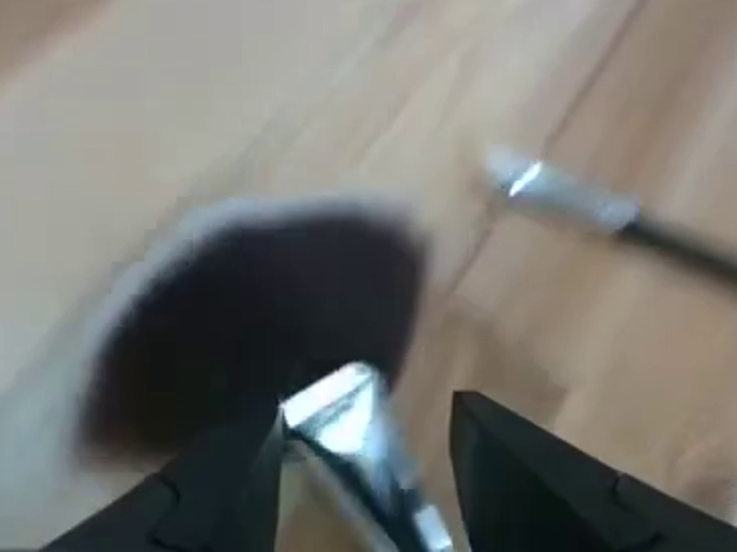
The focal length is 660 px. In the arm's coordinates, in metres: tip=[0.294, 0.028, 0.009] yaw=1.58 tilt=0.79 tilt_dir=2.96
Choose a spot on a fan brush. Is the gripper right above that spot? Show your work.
Fan brush: pixel (248, 323)
Spot straight below the gripper: (350, 442)
Error right in the image ≈ -0.019 m
Error up in the image ≈ 0.024 m
Image right, in the arm's axes = (cos(yaw), sin(yaw)) = (cos(1.58), sin(1.58)) = (-0.009, 1.000)
Image up, in the arm's axes = (-sin(yaw), cos(yaw)) = (-1.000, -0.009)
Move = error right · image right + error up · image up = -0.019 · (-0.009, 1.000) + 0.024 · (-1.000, -0.009) = (-0.024, -0.019) m
New position = tip + move = (0.294, 0.028) + (-0.024, -0.019) = (0.270, 0.009) m
Length of the move = √((-0.024)² + (-0.019)²) = 0.031 m
Lined up (within 0.02 m)? 0.031 ≥ 0.02, so no
